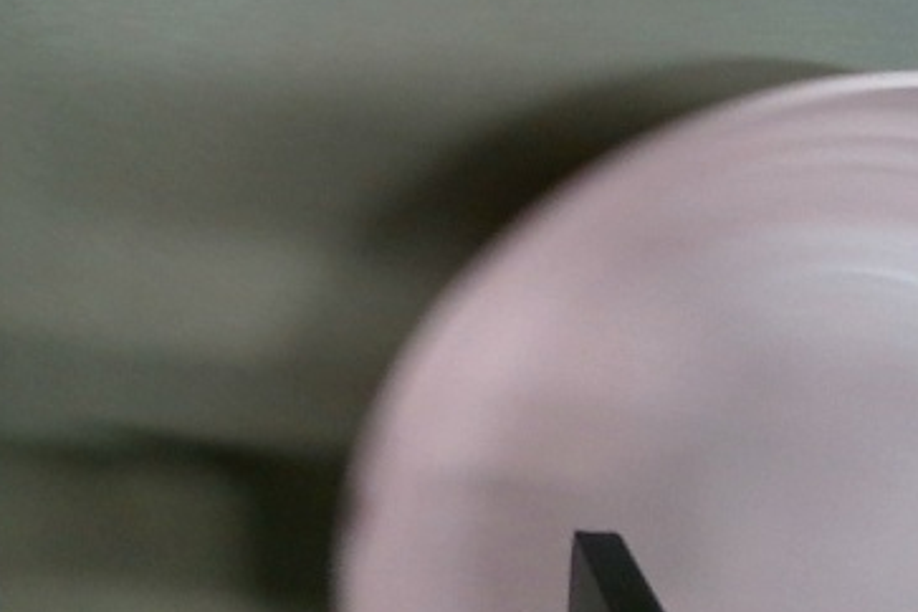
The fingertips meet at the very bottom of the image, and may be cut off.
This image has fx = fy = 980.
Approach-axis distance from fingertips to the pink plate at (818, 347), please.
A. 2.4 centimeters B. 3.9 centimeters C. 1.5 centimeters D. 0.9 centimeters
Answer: B.
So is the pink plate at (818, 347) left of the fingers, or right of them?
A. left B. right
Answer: B.
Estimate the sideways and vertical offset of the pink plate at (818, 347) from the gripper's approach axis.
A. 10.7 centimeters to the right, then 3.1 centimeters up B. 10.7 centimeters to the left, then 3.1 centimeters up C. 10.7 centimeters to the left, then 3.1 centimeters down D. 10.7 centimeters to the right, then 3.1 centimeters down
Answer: A.
